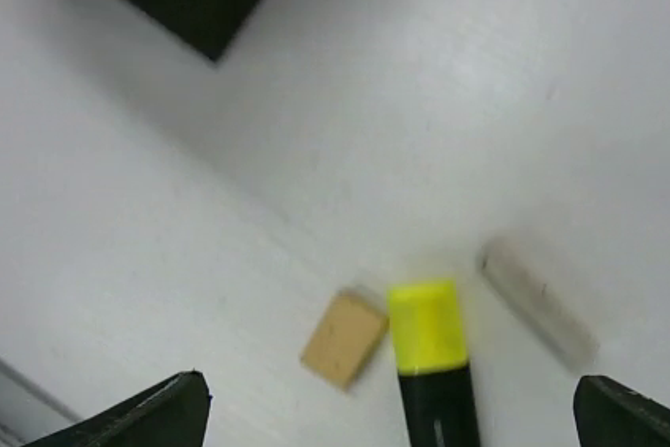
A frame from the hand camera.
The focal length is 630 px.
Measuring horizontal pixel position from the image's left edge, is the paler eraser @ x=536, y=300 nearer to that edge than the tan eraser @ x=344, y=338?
no
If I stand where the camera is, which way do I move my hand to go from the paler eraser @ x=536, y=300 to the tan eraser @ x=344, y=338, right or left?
left
